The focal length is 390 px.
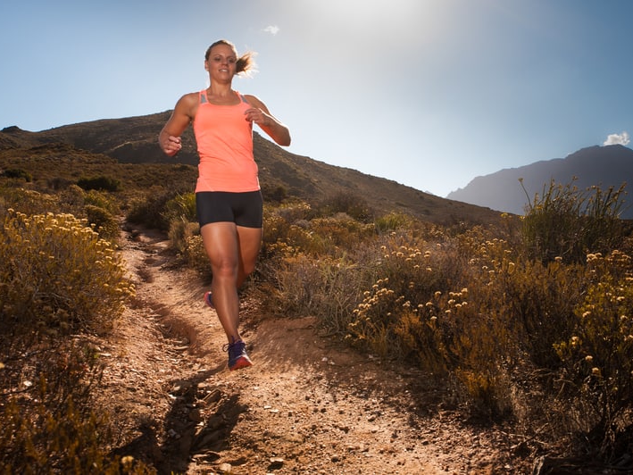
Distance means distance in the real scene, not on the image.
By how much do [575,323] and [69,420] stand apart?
2.90m

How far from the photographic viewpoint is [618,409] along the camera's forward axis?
5.82ft

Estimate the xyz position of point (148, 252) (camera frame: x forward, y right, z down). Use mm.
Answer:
(9004, -3770, 332)

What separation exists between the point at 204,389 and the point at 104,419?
4.56 feet

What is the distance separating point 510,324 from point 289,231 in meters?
4.56

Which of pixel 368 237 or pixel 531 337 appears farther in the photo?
pixel 368 237

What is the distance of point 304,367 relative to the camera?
11.0ft

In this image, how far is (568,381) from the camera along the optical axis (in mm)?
2041

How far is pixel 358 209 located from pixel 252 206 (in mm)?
10247

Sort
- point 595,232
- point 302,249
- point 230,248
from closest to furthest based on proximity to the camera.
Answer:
point 230,248
point 595,232
point 302,249

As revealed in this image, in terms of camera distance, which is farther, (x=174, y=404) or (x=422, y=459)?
(x=174, y=404)

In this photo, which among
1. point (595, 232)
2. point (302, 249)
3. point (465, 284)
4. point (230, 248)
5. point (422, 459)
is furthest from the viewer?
point (302, 249)

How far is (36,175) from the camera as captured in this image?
1016 inches

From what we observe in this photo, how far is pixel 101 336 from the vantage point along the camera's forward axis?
11.3 ft

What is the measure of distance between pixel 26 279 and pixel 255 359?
76.6 inches

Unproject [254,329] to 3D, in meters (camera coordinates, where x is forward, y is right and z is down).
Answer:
(4.38, -0.68, 1.01)

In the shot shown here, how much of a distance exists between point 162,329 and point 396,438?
124 inches

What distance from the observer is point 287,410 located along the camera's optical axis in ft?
8.65

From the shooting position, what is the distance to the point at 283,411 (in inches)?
103

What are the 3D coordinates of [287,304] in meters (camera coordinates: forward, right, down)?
(4.46, -0.32, 0.75)

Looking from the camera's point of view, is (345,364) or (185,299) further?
(185,299)

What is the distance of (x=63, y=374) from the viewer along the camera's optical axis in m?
2.25

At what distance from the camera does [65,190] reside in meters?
18.5
